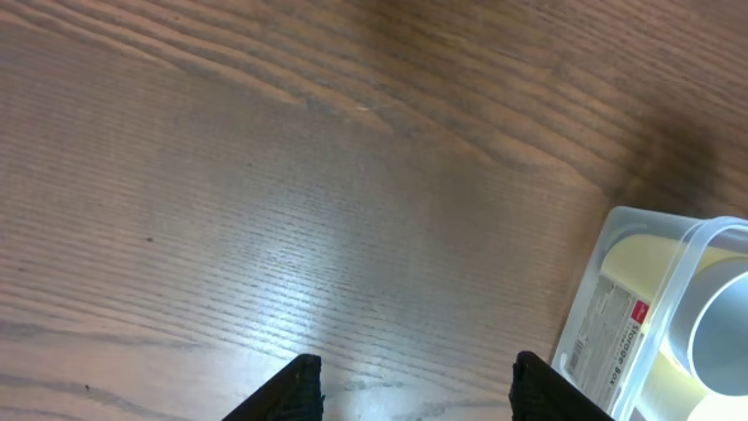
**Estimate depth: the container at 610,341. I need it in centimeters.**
25.3 cm

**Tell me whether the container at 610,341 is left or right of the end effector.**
right

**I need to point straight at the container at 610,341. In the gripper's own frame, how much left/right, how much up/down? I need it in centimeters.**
right: 12.6 cm; down: 10.2 cm

